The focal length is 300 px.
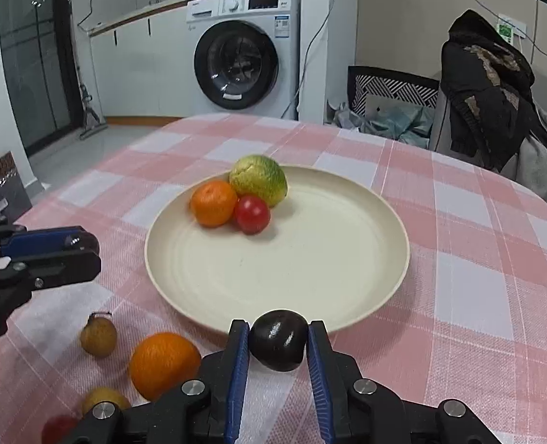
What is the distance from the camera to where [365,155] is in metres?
0.39

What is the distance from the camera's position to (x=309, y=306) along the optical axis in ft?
0.62

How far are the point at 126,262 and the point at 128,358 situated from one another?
94 millimetres

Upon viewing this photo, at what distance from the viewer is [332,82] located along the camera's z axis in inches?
53.36

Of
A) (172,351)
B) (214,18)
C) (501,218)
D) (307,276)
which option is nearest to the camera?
(172,351)

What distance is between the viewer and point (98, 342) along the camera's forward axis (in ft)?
0.49

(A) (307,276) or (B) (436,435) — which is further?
(A) (307,276)

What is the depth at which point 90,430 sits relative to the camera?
0.162 feet

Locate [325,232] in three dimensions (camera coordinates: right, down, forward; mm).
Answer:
(43, 9, 248)

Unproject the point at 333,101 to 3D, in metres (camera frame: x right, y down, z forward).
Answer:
(0.298, -0.620, 1.401)

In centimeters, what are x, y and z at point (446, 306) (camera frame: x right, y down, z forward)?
(12.9, 5.9, 18.6)

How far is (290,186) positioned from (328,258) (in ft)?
0.33

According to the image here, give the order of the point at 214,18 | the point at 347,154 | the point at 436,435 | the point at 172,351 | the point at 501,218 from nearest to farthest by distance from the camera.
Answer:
the point at 436,435
the point at 172,351
the point at 501,218
the point at 347,154
the point at 214,18

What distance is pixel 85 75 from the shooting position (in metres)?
1.86

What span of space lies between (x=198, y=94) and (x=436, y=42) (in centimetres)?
150.9

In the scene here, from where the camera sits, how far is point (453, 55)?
0.75 m

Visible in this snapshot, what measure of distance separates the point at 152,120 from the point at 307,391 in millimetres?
2167

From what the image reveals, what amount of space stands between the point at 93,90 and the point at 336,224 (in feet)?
8.47

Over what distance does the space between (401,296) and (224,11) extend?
61.91 inches

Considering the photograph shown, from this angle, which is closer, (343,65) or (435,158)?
(435,158)

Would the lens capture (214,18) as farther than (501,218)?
Yes

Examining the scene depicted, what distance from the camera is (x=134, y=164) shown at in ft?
1.28

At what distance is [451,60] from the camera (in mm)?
758
